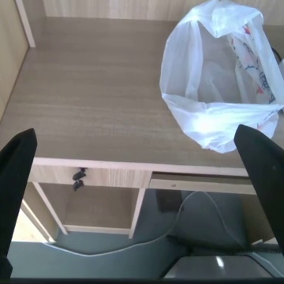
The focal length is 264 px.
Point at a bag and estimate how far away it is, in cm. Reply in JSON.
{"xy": [217, 71], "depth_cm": 60.0}
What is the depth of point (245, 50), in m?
0.56
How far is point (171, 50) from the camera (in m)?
0.57
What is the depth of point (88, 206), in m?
1.04
